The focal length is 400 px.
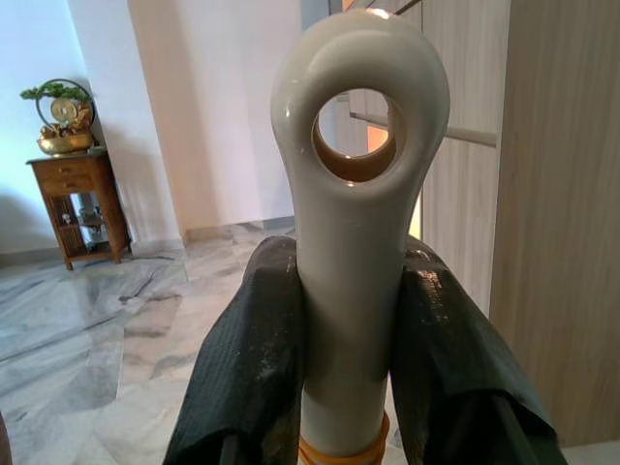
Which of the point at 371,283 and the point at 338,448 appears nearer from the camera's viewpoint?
the point at 371,283

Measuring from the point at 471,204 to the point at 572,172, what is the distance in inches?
7.25

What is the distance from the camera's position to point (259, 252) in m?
0.093

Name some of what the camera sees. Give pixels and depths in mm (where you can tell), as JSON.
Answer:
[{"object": "cream broom handle", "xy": [353, 253], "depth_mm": 66}, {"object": "wooden side table", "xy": [77, 203]}]

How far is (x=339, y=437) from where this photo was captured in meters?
0.089

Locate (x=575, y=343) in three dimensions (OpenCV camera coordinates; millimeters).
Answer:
(555, 239, 827)

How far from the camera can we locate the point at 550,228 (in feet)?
2.467

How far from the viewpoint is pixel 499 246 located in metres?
0.750

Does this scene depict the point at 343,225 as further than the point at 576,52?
No

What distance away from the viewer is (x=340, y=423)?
86 mm

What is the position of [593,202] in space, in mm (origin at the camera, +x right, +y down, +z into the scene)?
(535, -54, 747)

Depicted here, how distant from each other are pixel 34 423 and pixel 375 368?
1.453 metres

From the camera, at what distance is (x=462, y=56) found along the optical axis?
30.39 inches

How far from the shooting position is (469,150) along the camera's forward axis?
0.789 meters

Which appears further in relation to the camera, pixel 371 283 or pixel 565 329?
pixel 565 329

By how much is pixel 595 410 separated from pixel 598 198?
1.625 ft

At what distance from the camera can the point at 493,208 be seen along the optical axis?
733mm

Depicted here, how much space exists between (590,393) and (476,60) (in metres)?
0.761
